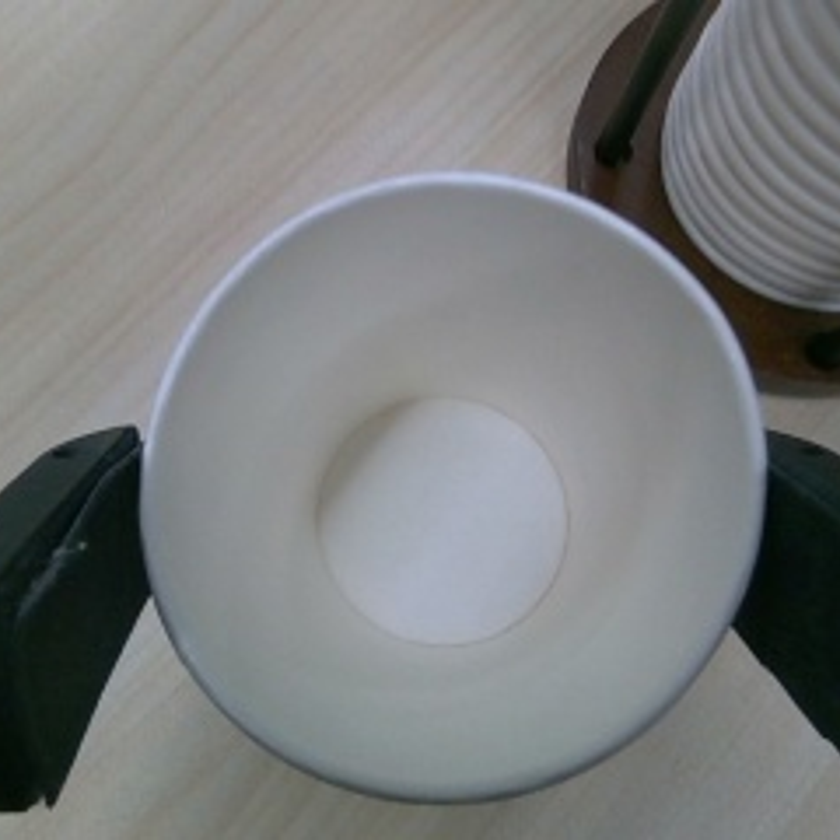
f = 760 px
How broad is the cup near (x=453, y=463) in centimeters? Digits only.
6.8
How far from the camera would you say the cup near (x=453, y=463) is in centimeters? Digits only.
14.0
